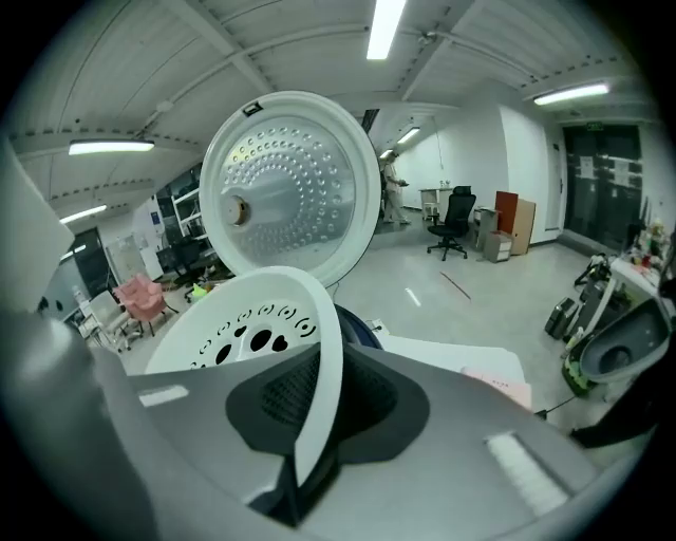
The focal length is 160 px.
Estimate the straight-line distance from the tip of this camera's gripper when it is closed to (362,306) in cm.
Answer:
161.2

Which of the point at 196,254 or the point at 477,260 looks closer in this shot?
the point at 477,260

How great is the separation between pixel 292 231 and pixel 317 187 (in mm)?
65

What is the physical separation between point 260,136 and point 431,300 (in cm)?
182.9

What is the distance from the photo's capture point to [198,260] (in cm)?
242.2

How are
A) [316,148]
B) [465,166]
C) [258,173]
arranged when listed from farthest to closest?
[465,166]
[258,173]
[316,148]

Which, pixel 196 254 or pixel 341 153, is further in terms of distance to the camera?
pixel 196 254

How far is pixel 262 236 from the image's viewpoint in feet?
0.697

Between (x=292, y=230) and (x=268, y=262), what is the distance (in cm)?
6.1

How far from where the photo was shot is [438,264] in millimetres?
2079

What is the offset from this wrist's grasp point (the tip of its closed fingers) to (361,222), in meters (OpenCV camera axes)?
(0.036, -0.101, 0.063)

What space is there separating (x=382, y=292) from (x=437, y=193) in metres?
2.928

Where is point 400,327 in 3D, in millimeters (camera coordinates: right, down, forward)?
(586, 541, 1318)

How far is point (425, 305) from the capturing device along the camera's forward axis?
58.12 inches

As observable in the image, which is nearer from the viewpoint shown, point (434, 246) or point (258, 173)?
point (258, 173)

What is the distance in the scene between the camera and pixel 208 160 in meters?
0.174

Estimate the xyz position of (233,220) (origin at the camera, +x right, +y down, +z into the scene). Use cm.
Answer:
(-14.7, -6.7, 20.6)

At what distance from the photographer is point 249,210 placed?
202 mm

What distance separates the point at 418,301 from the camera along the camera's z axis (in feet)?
5.070

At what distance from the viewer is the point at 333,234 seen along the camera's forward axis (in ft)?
0.628

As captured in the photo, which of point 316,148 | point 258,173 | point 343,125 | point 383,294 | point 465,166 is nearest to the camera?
point 343,125

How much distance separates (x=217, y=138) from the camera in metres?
0.159

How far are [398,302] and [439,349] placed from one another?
1386mm

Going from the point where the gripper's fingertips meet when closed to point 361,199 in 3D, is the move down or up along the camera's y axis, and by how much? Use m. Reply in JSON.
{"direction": "up", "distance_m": 0.125}

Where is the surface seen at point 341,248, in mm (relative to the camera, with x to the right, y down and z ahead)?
(8, -21, 191)

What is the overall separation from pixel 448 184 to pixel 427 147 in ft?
4.494

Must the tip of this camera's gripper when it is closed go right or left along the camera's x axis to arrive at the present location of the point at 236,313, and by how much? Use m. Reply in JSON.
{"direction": "left", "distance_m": 0.102}
